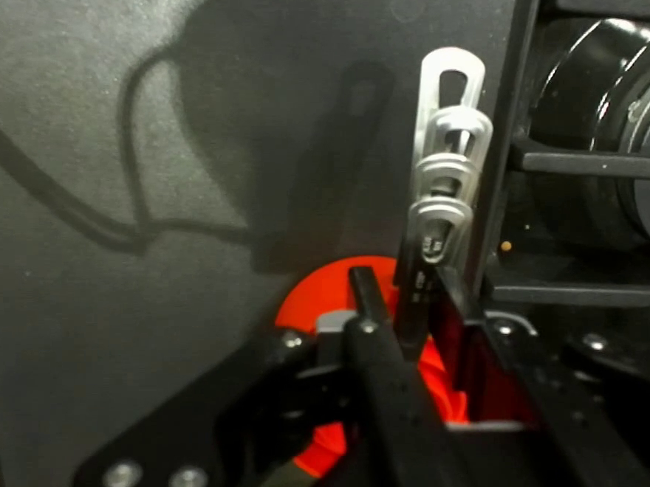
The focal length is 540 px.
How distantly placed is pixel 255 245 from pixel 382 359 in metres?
0.131

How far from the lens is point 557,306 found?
32.8cm

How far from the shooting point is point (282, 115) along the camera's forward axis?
0.700ft

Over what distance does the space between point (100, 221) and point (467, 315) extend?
157 millimetres

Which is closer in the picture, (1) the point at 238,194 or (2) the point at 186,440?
(2) the point at 186,440

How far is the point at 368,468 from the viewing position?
86 mm

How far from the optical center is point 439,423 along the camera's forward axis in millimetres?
89

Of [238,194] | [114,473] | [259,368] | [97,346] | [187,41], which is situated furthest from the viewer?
[97,346]

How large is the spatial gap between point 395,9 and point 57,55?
126 mm

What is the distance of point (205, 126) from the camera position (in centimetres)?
21.3

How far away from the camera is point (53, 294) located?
0.235 metres

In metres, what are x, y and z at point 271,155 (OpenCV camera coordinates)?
(-0.022, -0.036, 0.219)

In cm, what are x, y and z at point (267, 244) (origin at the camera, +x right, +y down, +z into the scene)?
(-2.5, 0.0, 23.3)

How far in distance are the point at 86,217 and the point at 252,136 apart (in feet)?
0.255

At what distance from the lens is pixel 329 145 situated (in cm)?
21.9

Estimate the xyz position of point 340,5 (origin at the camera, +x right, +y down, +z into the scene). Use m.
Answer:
(0.006, -0.088, 0.200)

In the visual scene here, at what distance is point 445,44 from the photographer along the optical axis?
207 millimetres

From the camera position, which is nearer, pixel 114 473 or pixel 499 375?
pixel 114 473

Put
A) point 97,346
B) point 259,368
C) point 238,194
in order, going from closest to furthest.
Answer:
point 259,368 < point 238,194 < point 97,346

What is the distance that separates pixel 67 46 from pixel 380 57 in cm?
11.7

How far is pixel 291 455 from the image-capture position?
119 millimetres

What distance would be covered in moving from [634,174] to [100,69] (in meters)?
0.214

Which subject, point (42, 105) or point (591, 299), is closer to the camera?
point (42, 105)
